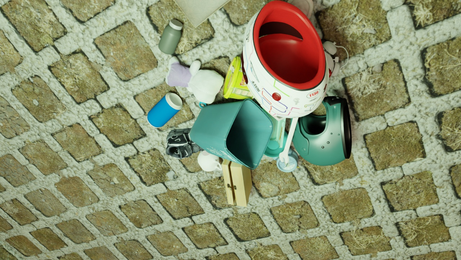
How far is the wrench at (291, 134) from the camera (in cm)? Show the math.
Edges: (293, 117), (283, 162)
Real span across the line of sight ≈ 15.8 cm
Span in pixels = sqrt((293 - 283)^2 + (162 - 117)^2) = 46 px
Focal length ≈ 330 px
Depth = focal length * real span / span in pixels = 330 * 15.8 / 46 = 113.3 cm
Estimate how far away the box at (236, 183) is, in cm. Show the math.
Edges: (235, 162), (241, 206)
Real span across the line of sight ≈ 18.0 cm
Span in pixels = sqrt((241 - 235)^2 + (206 - 162)^2) = 44 px
Depth = focal length * real span / span in pixels = 330 * 18.0 / 44 = 135.0 cm
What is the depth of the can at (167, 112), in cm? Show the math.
Edges: (178, 96), (150, 124)
Real span across the line of sight ≈ 15.5 cm
Span in pixels = sqrt((178 - 150)^2 + (124 - 96)^2) = 40 px
Depth = focal length * real span / span in pixels = 330 * 15.5 / 40 = 127.9 cm
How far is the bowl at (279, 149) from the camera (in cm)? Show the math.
Edges: (287, 132), (268, 156)
Real span across the line of sight ≈ 11.8 cm
Span in pixels = sqrt((287 - 268)^2 + (156 - 132)^2) = 31 px
Depth = focal length * real span / span in pixels = 330 * 11.8 / 31 = 125.6 cm
